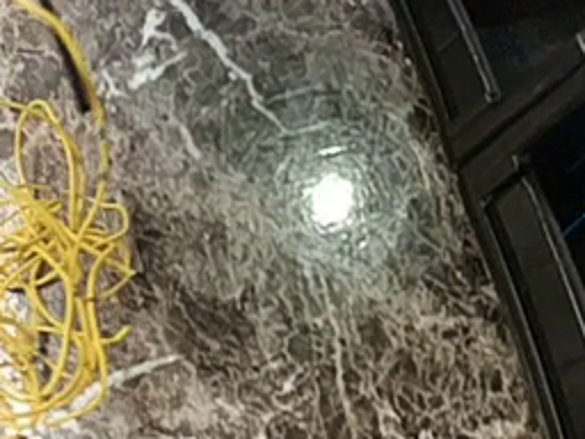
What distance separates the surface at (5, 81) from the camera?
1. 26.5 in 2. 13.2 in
2. 13.2 in
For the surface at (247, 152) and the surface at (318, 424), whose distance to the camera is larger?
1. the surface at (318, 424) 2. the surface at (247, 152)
2. the surface at (247, 152)
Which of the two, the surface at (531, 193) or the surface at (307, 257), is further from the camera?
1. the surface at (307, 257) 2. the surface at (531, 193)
1. the surface at (307, 257)
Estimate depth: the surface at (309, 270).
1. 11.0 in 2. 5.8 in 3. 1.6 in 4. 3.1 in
1. 11.0 in
